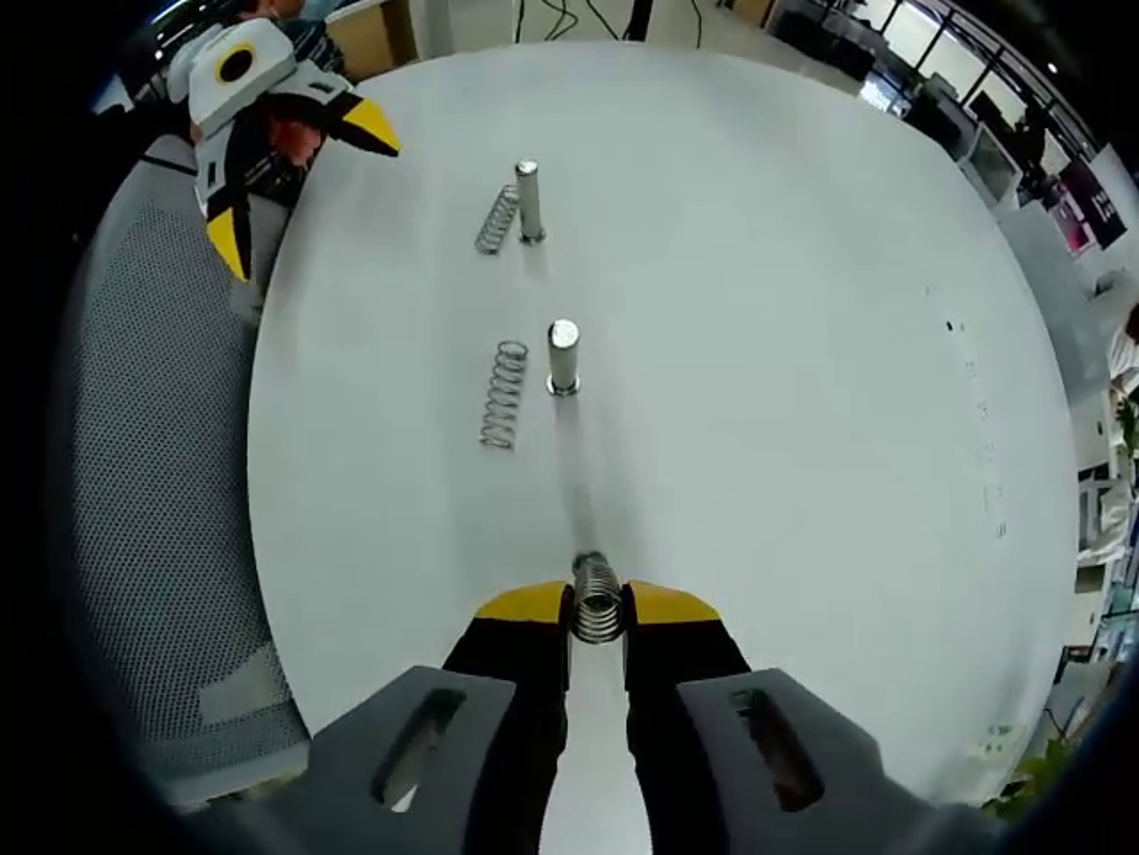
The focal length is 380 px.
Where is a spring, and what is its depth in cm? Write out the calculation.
Location: (504, 392)
Edges: (496, 448), (512, 340)
Span in pixels = √((512 − 496)² + (448 − 340)²) = 109 px
True span ≈ 5.7 cm
Distance = focal length × true span / span in pixels = 380 × 5.7 / 109 = 19.9 cm
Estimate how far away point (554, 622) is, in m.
0.082
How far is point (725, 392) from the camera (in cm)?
19.4
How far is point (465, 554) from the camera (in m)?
0.167
